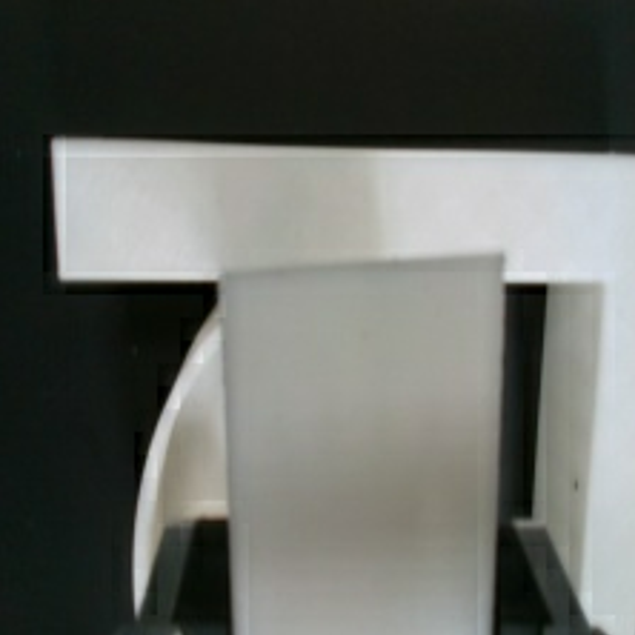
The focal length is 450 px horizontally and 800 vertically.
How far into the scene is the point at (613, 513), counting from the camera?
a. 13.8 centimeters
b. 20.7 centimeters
a
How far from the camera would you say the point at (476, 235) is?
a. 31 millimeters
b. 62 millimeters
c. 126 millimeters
c
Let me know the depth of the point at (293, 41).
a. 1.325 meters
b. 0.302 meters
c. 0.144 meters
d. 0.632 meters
c
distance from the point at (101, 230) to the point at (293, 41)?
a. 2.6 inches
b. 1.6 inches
a
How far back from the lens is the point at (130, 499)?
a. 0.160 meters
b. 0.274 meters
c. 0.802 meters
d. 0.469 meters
a
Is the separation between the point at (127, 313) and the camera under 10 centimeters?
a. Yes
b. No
b
